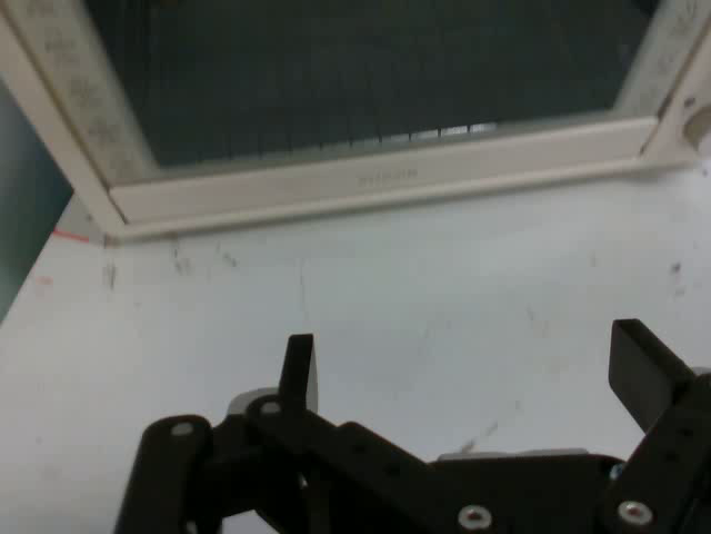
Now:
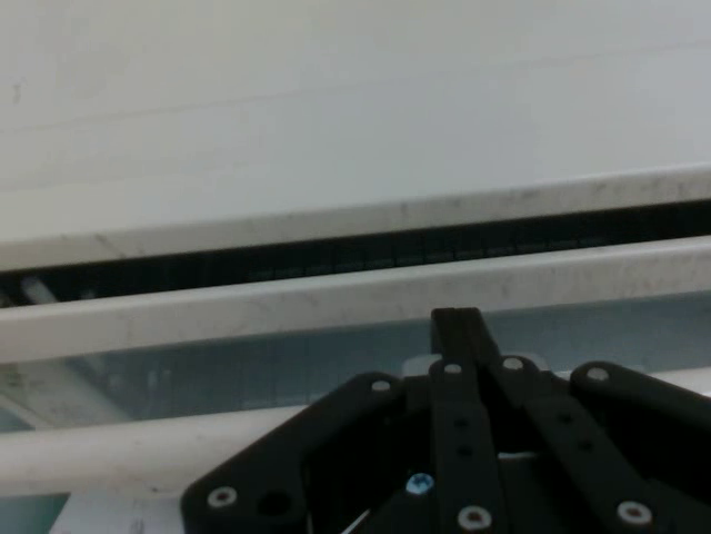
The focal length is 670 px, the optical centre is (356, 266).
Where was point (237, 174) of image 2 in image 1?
out of view
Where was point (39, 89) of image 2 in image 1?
out of view
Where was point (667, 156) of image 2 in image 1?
out of view
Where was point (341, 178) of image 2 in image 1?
out of view
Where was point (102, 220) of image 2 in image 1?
out of view
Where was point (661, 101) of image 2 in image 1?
out of view
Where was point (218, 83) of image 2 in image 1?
out of view
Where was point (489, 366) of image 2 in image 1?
on the gripper
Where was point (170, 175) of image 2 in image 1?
out of view
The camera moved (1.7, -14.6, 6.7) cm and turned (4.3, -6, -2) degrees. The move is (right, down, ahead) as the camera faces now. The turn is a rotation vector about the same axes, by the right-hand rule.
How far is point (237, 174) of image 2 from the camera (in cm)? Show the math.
Same point in image 1: out of view, so can't triangulate
Estimated depth: about 22.3 cm
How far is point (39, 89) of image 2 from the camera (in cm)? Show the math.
Same point in image 1: out of view, so can't triangulate
Estimated depth: about 25.5 cm
